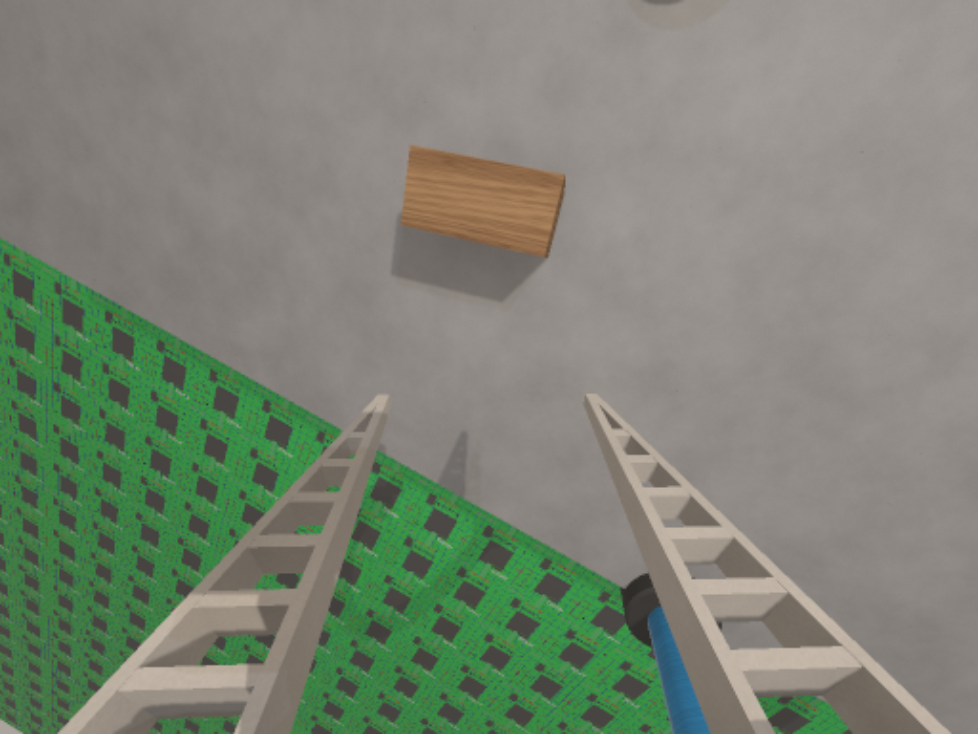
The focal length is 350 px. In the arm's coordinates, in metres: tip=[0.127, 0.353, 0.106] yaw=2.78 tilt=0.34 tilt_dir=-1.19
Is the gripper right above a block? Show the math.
Block: pixel (482, 199)
Where the gripper would land: (527, 326)
Error right in the picture ≈ -0.028 m
Error up in the picture ≈ 0.094 m
Picture right, in the arm's axes = (cos(yaw), sin(yaw)) = (cos(2.78), sin(2.78)) = (-0.935, 0.354)
Picture up, in the arm's axes = (-sin(yaw), cos(yaw)) = (-0.354, -0.935)
Move = error right × picture right + error up × picture up = -0.028 × (-0.935, 0.354) + 0.094 × (-0.354, -0.935) = (-0.007, -0.098) m
Target = tip + move = (0.127, 0.353) + (-0.007, -0.098) = (0.120, 0.255) m
Distance to move = √((-0.007)² + (-0.098)²) = 0.098 m
Lined up (within 0.02 m)? 0.098 ≥ 0.02, so no
